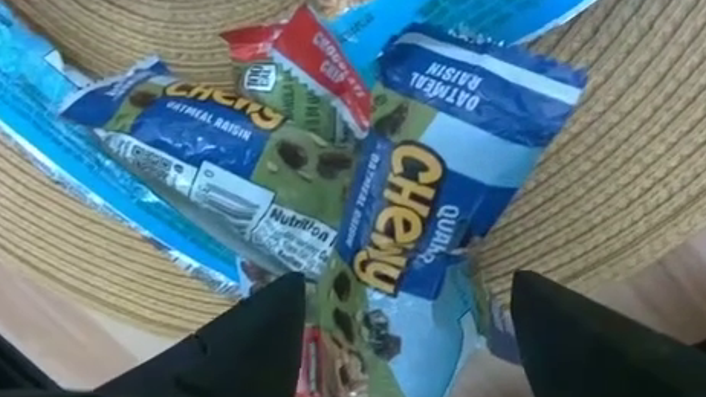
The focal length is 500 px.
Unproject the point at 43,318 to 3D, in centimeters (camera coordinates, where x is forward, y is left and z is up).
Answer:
(20.6, 12.9, -5.0)

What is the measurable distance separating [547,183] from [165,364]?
0.106 meters

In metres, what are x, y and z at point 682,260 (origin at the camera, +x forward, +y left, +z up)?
(0.132, -0.090, -0.017)

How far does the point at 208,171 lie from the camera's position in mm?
123

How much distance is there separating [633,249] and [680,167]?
0.025m

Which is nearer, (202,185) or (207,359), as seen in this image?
(207,359)

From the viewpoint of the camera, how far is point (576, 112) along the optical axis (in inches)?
4.87

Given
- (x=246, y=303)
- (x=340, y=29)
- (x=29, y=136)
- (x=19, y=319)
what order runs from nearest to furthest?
1. (x=246, y=303)
2. (x=340, y=29)
3. (x=29, y=136)
4. (x=19, y=319)

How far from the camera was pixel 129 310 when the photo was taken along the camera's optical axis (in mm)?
191

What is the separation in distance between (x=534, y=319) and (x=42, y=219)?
6.80 inches

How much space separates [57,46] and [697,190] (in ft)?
0.600

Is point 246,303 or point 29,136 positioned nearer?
point 246,303

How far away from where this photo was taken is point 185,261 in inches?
5.91

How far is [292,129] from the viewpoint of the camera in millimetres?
124

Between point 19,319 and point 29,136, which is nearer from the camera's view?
point 29,136

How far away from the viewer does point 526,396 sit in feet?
0.538

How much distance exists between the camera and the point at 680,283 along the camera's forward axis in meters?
0.135

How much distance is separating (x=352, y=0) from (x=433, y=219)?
49mm

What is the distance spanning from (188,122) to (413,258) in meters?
0.064

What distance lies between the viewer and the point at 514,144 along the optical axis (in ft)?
0.299

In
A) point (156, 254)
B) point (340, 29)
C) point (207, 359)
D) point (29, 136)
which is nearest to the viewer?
point (207, 359)

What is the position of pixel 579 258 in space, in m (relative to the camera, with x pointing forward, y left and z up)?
(0.139, -0.065, -0.017)

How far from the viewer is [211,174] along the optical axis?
0.404ft
